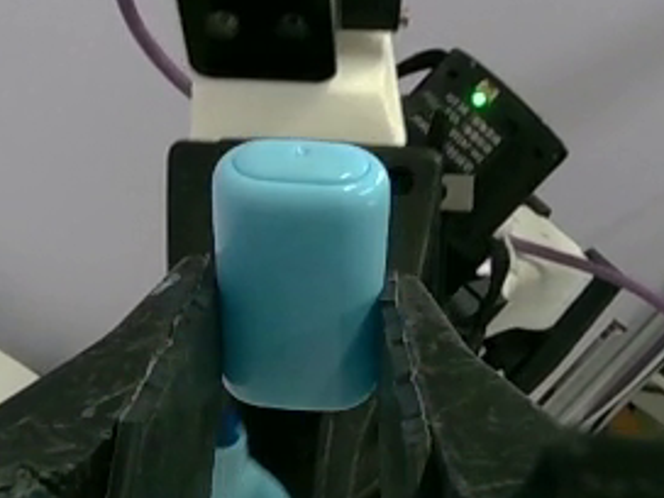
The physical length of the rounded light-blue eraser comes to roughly 39 millimetres.
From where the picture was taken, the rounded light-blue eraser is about 129 millimetres away.
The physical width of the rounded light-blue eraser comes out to 23 millimetres.
